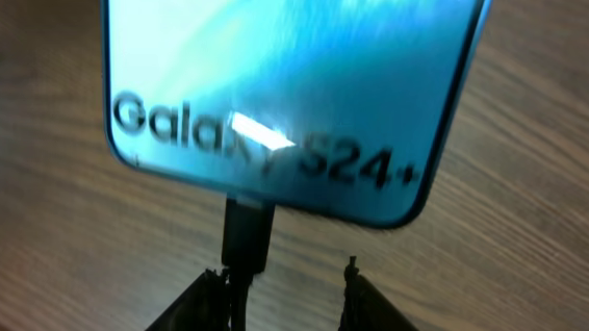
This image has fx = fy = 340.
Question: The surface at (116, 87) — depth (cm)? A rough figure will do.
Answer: The camera is 8 cm from the surface at (116, 87).

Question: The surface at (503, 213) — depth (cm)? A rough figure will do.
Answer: Maybe 22 cm.

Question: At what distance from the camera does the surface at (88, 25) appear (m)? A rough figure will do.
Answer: It's roughly 0.24 m from the lens.

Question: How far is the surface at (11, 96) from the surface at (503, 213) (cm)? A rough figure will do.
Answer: 36 cm or so.

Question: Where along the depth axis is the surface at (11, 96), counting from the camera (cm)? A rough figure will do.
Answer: 25 cm from the camera.

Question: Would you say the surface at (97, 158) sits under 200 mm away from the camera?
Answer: no

